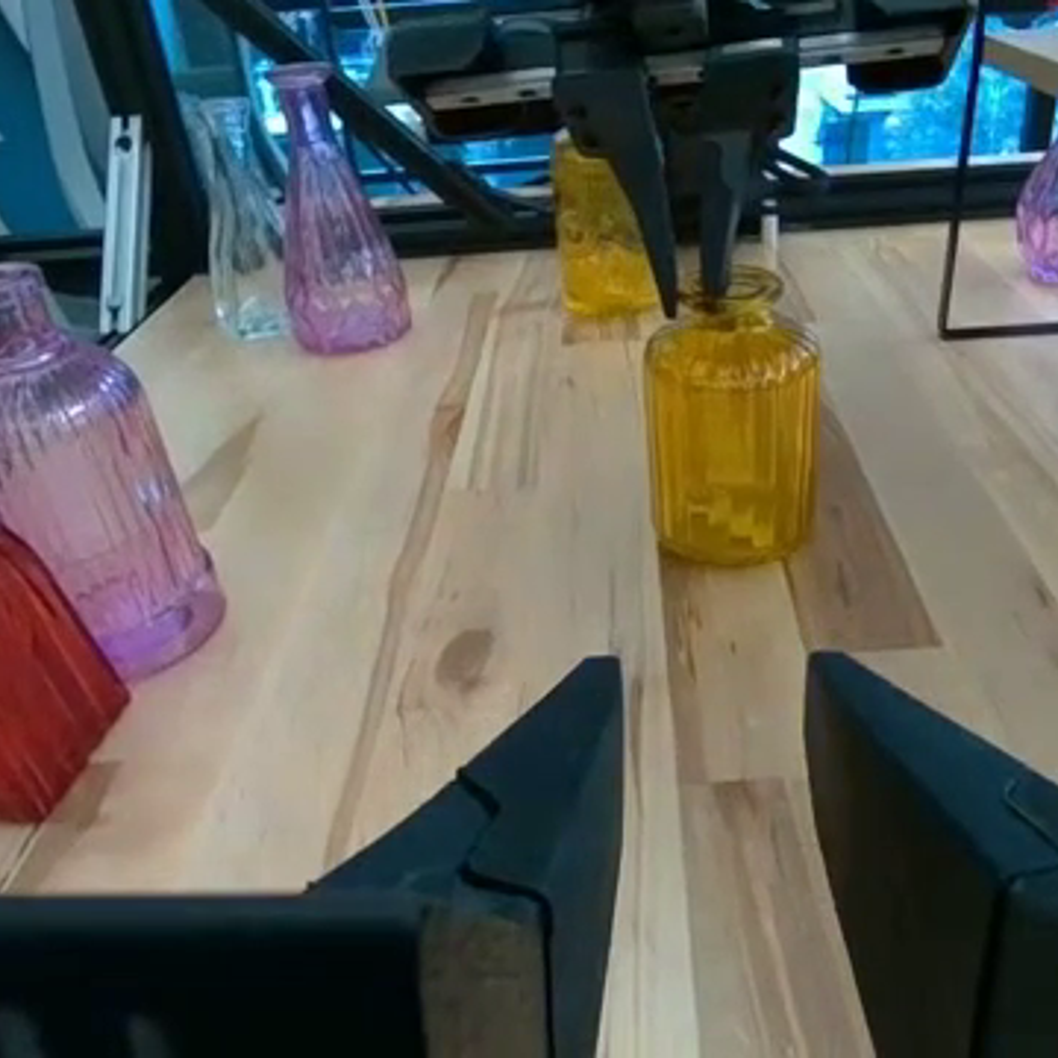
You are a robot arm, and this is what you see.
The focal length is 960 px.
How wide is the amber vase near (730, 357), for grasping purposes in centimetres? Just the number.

5.7

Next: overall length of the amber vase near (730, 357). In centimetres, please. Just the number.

10.1

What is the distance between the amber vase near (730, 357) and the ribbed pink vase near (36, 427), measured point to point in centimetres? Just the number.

20.9

